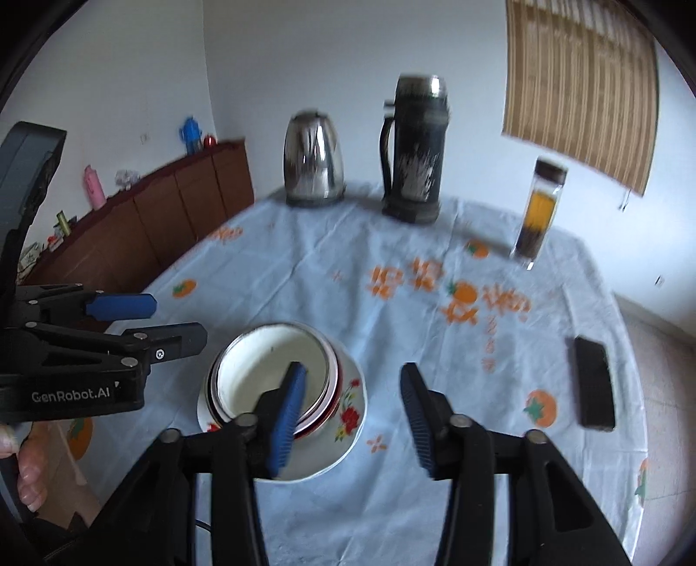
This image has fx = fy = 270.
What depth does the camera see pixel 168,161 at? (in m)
around 1.79 m

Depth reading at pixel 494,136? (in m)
around 1.29 m

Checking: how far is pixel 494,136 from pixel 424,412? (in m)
around 1.85 m

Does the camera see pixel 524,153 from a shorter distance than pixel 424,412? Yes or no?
no

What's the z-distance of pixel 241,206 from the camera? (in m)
around 2.37 m

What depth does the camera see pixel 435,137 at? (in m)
around 0.43 m

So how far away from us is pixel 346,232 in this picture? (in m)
around 0.55 m

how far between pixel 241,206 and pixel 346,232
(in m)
around 2.25 m

